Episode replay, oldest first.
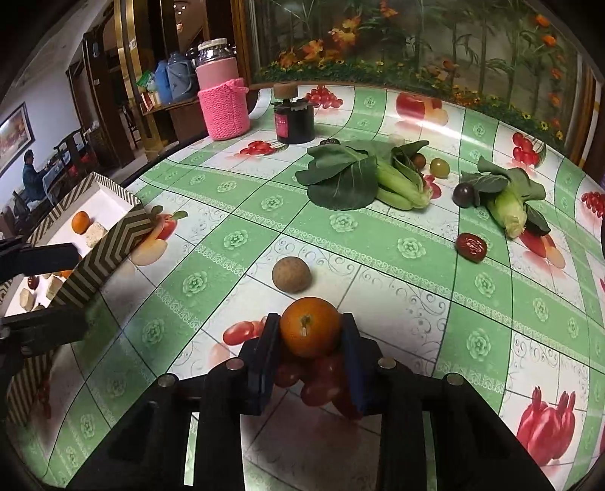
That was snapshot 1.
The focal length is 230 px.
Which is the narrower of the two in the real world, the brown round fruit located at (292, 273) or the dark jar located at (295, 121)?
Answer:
brown round fruit
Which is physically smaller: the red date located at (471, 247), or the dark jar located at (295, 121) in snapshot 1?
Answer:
red date
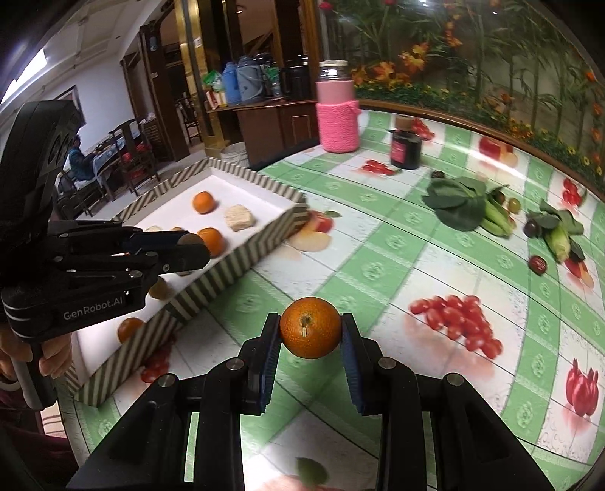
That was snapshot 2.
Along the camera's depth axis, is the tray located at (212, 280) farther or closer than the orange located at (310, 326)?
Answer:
farther
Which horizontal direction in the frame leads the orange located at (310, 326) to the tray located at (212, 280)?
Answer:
left
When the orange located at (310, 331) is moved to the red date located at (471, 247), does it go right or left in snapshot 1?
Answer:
right
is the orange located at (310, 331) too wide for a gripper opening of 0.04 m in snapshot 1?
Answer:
no
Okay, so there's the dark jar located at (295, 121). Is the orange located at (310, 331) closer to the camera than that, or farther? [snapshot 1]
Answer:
closer
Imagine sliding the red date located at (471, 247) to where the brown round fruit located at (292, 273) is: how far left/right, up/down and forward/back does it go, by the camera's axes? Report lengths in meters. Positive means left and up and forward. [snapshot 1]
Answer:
[+0.132, -0.017, -0.010]
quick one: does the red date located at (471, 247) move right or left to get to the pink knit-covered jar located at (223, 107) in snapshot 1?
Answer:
left
